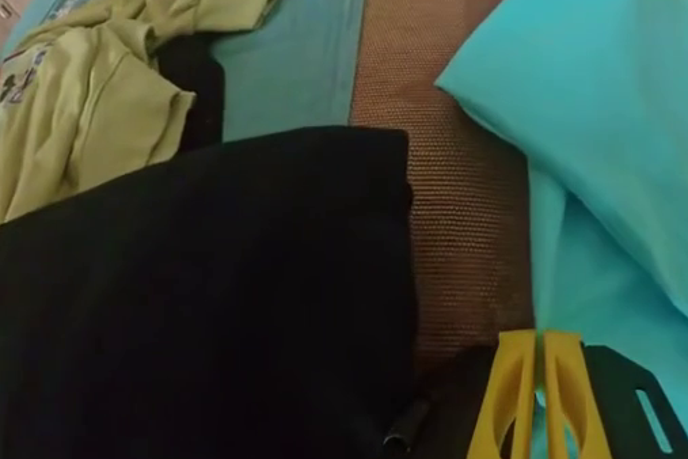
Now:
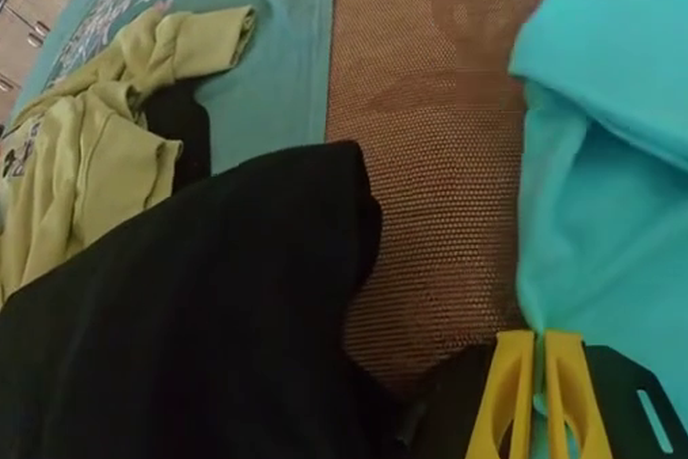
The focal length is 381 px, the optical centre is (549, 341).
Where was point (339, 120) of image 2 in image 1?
[364, 102]
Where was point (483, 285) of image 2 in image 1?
[491, 277]
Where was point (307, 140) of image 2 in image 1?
[329, 116]
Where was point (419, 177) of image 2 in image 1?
[439, 169]
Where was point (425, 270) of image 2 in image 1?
[438, 257]
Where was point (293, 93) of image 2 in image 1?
[319, 66]
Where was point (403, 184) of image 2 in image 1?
[423, 173]
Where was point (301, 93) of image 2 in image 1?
[327, 68]
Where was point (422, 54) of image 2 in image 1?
[450, 53]
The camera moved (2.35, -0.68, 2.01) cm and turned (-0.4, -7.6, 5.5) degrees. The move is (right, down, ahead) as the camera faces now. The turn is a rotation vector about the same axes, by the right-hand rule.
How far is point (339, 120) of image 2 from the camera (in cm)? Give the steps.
Same point in image 1: (364, 102)
Lens distortion: too large to triangulate
Depth ≈ 18.3 cm
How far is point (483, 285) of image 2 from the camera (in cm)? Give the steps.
Same point in image 1: (491, 277)
Lens distortion: small
Corrected for the turn = (491, 277) rotated by (0.4, 7.6, -5.5) degrees = (536, 278)
Shift in x = 536 − 483 = 53 px
Pixels from centre = 536 − 549 = -13 px
Depth = (focal length × move right − pixels from centre × move ahead) ÷ shift = (381 × 2.35 − (-13) × 2.01) ÷ 53 = (895.35 − (-26.13)) ÷ 53 = 921.48 ÷ 53 = 17.4 cm
